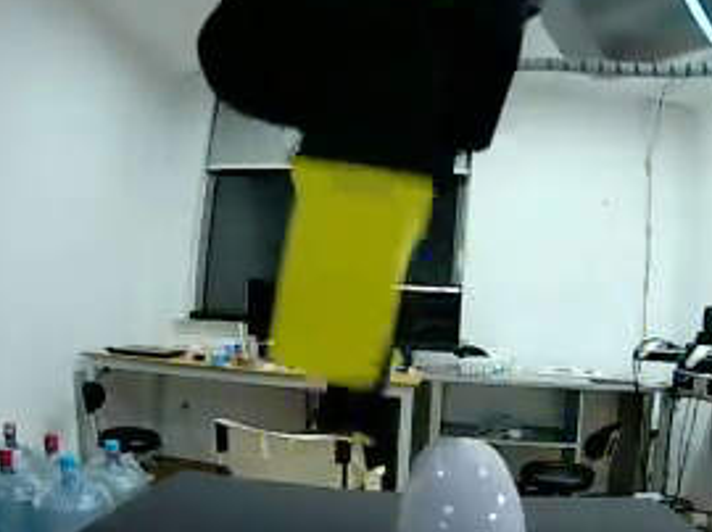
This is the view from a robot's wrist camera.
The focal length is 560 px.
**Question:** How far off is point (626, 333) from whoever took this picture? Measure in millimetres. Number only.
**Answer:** 2746

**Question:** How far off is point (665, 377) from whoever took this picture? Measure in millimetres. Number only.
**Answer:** 2255

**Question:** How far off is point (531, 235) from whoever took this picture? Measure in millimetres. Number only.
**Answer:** 2926

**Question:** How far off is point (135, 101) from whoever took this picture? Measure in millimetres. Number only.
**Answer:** 2929

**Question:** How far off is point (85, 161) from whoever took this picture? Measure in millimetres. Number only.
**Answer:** 2555

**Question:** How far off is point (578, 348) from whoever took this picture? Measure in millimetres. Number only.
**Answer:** 2778

